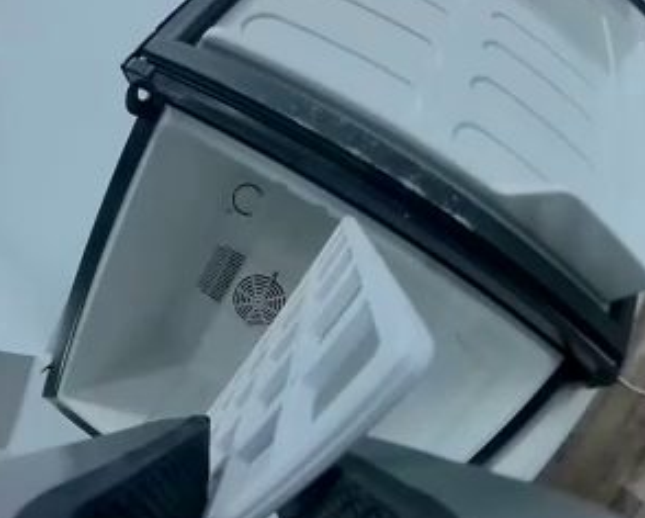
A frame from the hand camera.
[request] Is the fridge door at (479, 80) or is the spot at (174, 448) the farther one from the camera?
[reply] Looks like the fridge door at (479, 80).
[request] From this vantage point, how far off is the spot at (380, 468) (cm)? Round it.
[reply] 7 cm, roughly.
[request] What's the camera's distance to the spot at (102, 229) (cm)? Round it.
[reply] It's roughly 26 cm from the lens.
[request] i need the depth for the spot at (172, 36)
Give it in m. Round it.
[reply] The spot at (172, 36) sits about 0.19 m away.
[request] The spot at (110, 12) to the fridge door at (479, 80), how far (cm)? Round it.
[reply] I get 91 cm.
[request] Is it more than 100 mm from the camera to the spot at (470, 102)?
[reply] yes
